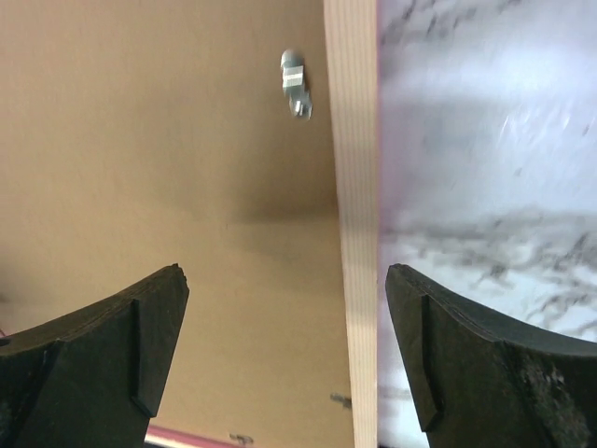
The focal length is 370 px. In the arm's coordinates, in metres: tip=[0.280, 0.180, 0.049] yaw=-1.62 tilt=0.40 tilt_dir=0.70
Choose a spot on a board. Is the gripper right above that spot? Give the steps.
Board: pixel (169, 140)
Going straight down, the gripper lands at: (304, 236)
Gap right in the picture: about -0.067 m
Gap up in the picture: about 0.039 m
Picture right, in the arm's axes = (cos(yaw), sin(yaw)) = (cos(-1.62), sin(-1.62)) = (-0.049, -0.999)
Picture up, in the arm's axes = (-sin(yaw), cos(yaw)) = (0.999, -0.049)
Move = gap right * picture right + gap up * picture up = -0.067 * (-0.049, -0.999) + 0.039 * (0.999, -0.049) = (0.042, 0.065) m
New position = tip + move = (0.280, 0.180) + (0.042, 0.065) = (0.322, 0.245) m
Distance to move = sqrt(0.042^2 + 0.065^2) = 0.077 m
Lined up (within 0.02 m)? 0.077 >= 0.02, so no
